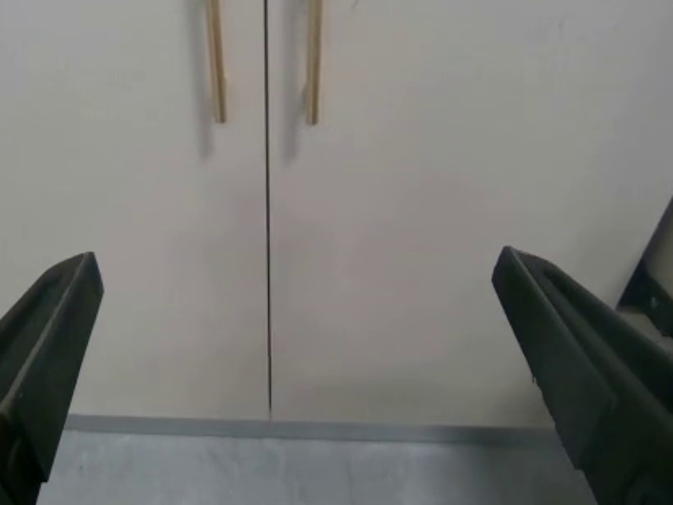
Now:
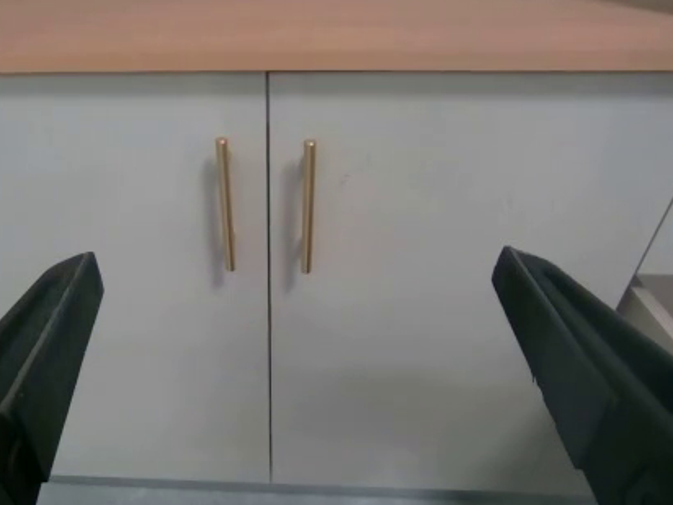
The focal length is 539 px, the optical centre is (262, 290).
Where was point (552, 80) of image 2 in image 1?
out of view
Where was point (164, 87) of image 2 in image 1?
out of view
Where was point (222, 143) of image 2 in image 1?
out of view
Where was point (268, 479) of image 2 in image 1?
[267, 416]
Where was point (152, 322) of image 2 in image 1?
[131, 206]
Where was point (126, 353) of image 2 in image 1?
[102, 249]
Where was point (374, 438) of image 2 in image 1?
[388, 360]
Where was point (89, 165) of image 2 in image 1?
out of view
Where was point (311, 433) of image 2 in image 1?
[316, 354]
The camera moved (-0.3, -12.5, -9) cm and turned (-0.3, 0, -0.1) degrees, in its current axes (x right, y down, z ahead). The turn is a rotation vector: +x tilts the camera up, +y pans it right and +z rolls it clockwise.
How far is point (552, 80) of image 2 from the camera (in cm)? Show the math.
Match in image 1: out of view, so can't triangulate
Depth ≈ 43.3 cm
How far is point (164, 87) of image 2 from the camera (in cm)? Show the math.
Match in image 1: out of view, so can't triangulate
Depth ≈ 45.3 cm
